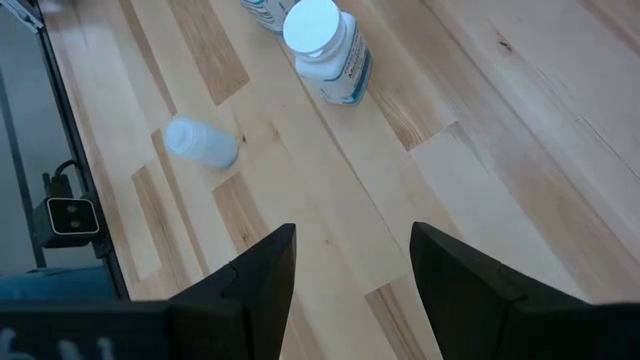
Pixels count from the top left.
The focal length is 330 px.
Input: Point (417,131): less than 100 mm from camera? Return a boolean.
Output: False
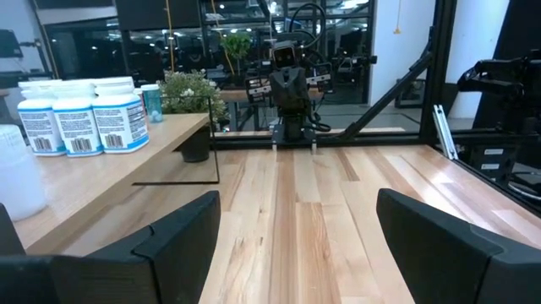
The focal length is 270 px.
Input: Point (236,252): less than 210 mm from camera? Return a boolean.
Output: False
